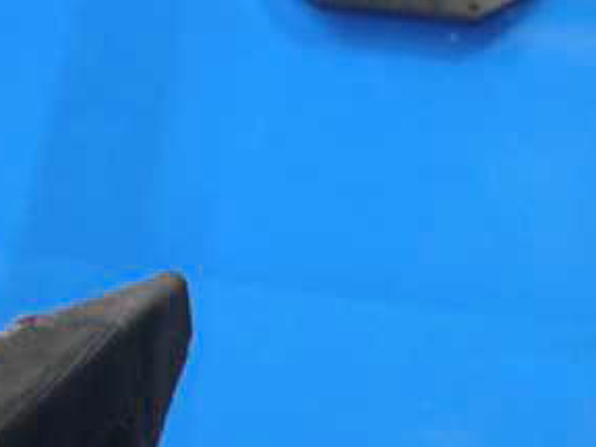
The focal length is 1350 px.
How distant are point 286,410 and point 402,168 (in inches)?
5.89

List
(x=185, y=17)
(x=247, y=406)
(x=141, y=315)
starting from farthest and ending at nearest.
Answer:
(x=185, y=17) → (x=247, y=406) → (x=141, y=315)

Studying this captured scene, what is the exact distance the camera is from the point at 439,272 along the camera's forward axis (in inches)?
23.52

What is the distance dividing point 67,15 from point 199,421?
253mm

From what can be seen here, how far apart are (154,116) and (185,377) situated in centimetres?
15.3

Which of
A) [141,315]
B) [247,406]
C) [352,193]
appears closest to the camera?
[141,315]

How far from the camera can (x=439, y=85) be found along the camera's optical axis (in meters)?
0.680

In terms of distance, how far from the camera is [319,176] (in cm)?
63.2

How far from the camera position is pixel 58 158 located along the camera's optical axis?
24.70 inches

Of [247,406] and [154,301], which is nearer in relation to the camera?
[154,301]

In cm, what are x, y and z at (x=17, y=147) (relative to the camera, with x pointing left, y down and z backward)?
(12.7, -3.4, -63.1)

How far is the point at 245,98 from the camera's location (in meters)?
0.663

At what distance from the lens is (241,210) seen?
61.4 cm

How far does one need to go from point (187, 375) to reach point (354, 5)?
242 mm

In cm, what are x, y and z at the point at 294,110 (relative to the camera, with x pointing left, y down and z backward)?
(0.1, -5.5, -66.0)

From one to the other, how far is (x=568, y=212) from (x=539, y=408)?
115mm

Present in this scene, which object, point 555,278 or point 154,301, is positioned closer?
point 154,301

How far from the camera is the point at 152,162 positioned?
63.1 cm

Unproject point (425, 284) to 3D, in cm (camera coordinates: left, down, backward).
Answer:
(-5.6, 2.7, -59.2)

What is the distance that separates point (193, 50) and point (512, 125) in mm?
163

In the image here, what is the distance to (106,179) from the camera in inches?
24.47

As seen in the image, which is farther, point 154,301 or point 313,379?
point 313,379

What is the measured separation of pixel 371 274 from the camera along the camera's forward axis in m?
0.594
